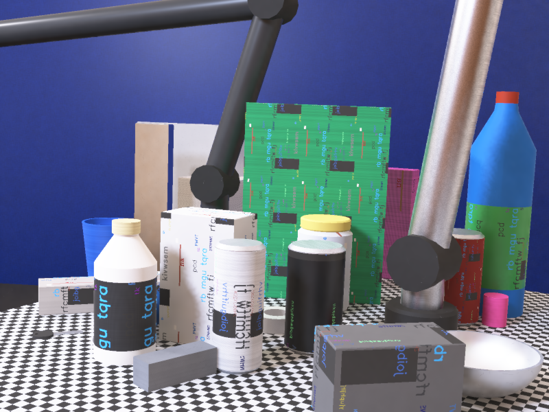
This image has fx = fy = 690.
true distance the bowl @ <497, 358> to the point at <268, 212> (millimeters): 394
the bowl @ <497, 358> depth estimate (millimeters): 733
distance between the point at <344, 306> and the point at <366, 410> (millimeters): 366
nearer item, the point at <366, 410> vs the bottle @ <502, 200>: point at <366, 410>
